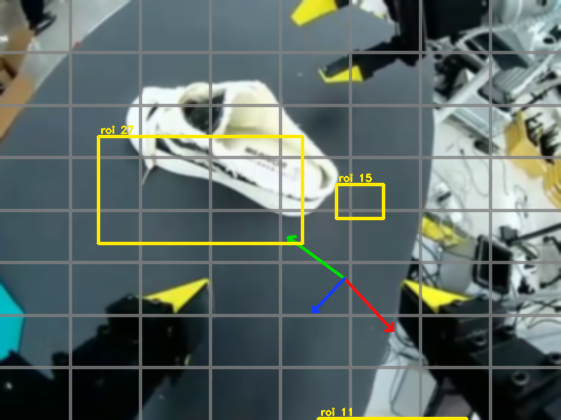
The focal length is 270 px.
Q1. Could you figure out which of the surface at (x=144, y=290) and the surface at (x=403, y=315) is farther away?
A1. the surface at (x=144, y=290)

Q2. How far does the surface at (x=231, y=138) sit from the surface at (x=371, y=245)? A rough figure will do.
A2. 8 in

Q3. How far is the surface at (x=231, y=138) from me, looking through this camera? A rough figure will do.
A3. 12 in

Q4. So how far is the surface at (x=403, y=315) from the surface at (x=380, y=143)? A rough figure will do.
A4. 12 in

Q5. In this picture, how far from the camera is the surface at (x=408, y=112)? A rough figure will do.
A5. 15 in

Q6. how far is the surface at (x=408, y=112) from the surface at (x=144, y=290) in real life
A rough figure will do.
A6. 18 in

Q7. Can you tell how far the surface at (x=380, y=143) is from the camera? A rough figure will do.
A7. 14 in

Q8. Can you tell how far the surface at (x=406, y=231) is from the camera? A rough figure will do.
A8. 13 in

